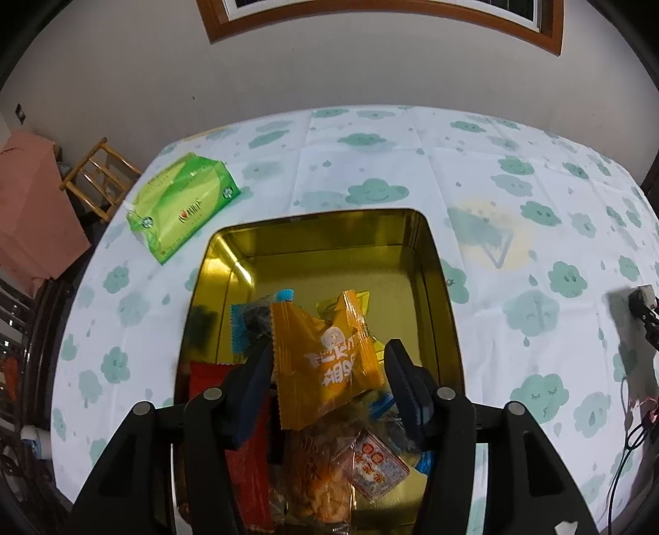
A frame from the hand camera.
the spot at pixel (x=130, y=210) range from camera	22.6 centimeters
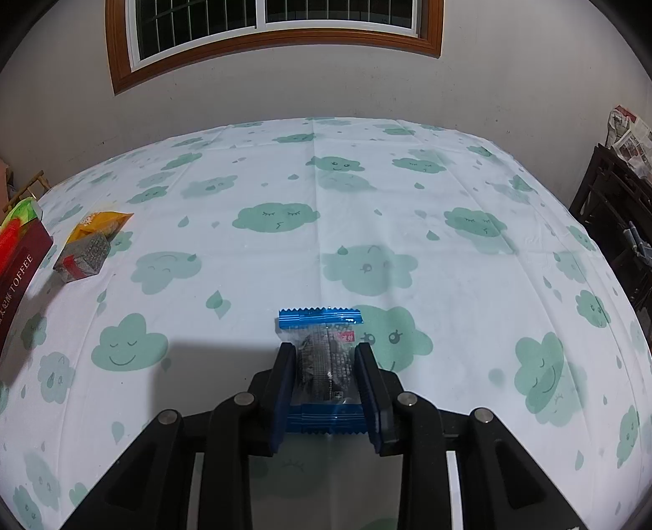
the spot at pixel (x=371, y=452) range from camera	9.2 centimeters
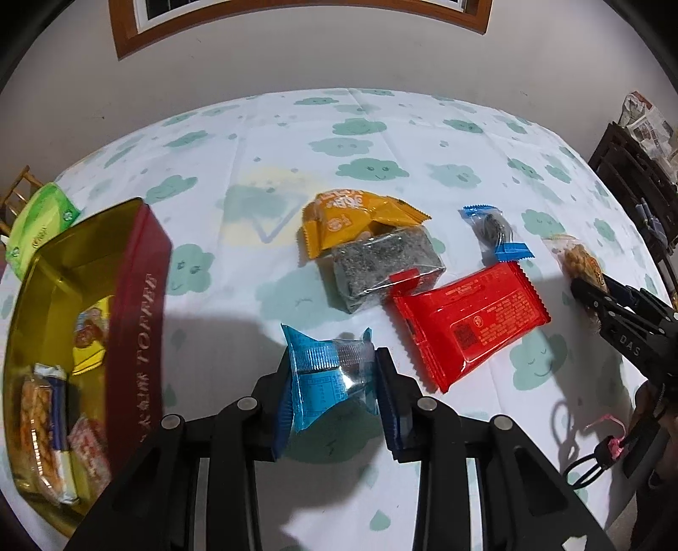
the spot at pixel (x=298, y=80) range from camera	68.8 centimeters
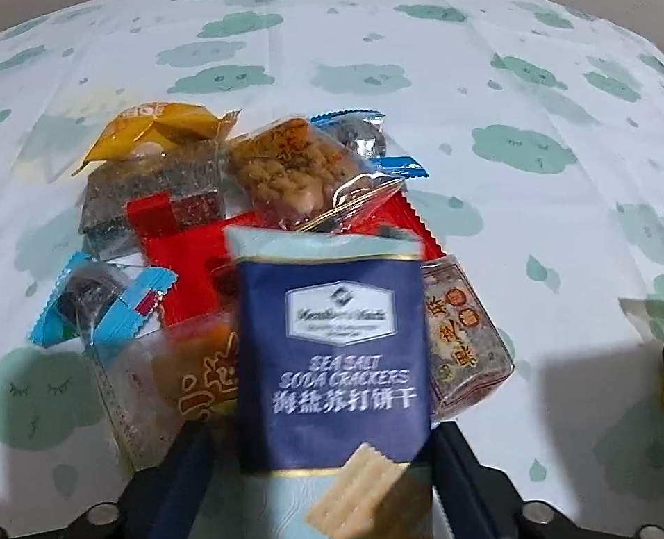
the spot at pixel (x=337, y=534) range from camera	9.6 centimeters
